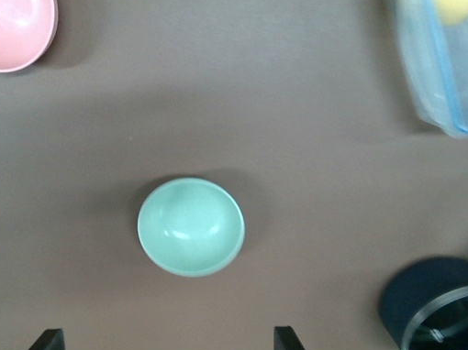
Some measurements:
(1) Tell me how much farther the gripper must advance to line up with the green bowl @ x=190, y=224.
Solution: Around 33.7 centimetres to go.
